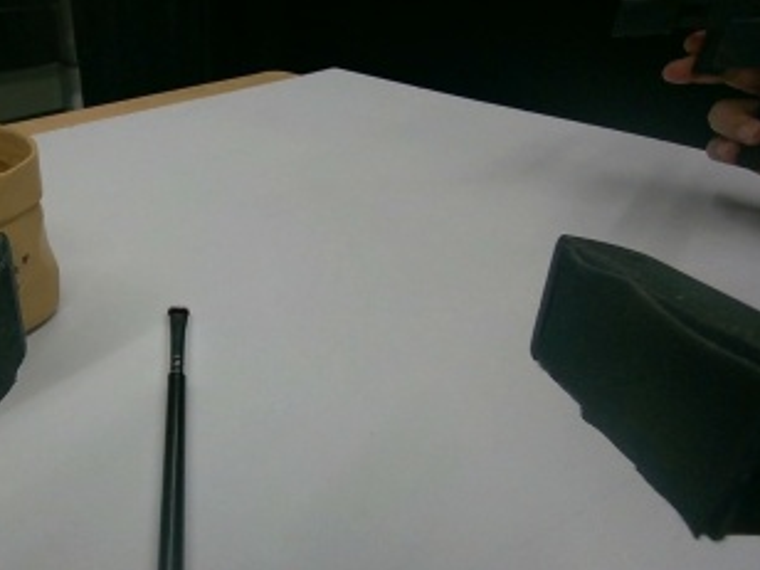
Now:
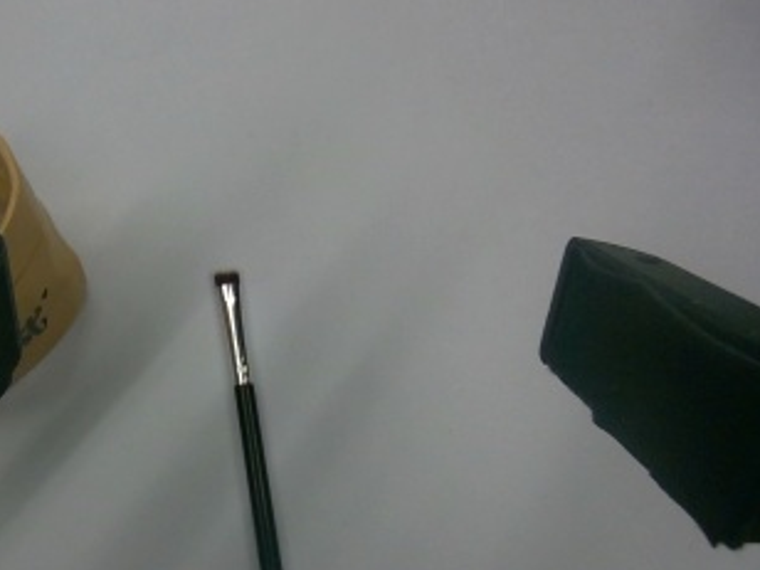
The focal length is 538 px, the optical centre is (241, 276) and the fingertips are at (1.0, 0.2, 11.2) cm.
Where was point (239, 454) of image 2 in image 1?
[161, 435]
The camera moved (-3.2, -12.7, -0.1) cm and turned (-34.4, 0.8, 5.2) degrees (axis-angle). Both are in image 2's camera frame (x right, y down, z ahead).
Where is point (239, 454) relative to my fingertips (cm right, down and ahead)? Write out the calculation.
Same point in image 1: (161, 435)
Lens distortion: small
With the camera's turn undone = (161, 435) rotated by (34.4, -0.8, -5.2) degrees = (152, 110)
Disparity in y = 110 - 454 = -344 px
Pixels from centre = 110 - 276 = -166 px
Depth = (focal length · move down - pixels from centre · move ahead) / disparity = (538 · (-12.7) - (-166) · (-0.1)) / (-344) = (-6832.6 - 16.6) / (-344) = -6849.2 / (-344) = 19.9 cm
Right of the camera = (x - centre x) · depth / focal length = (239 - 241) · 19.9 / 538 = -0.1 cm
Down from the camera = (y - centre y) · depth / focal length = (454 - 276) · 19.9 / 538 = 6.6 cm
Offset = (right, down, depth) - fingertips = (-0.1, 6.6, 19.9) - (1.0, 0.2, 11.2) = (-1.1, 6.4, 8.7) cm
If I closed now, would that point be between the fingertips? no
